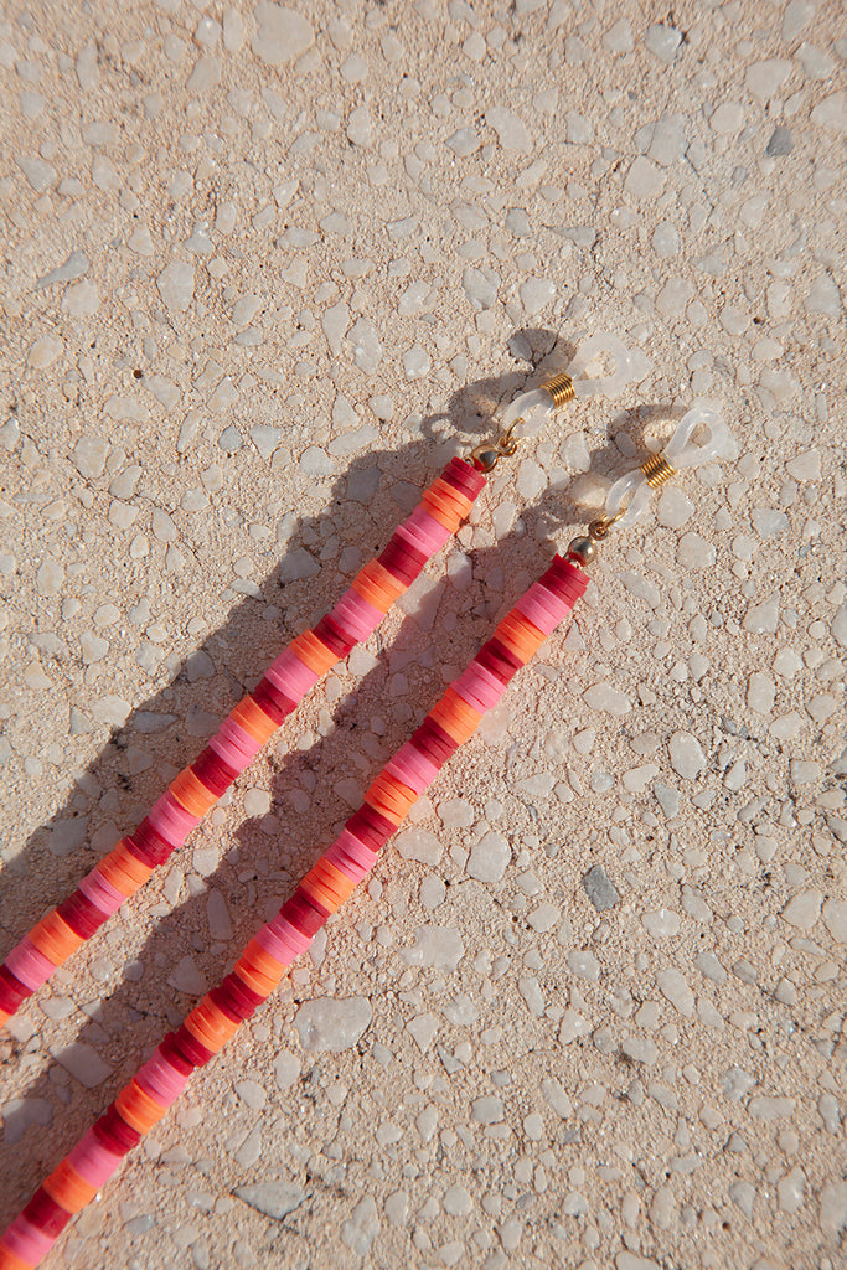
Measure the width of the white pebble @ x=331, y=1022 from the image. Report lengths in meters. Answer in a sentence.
Measured across, the white pebble @ x=331, y=1022 comes to 0.008 m.

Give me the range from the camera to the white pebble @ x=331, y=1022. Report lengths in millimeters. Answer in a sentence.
In camera coordinates, the white pebble @ x=331, y=1022 has a depth of 148 mm.

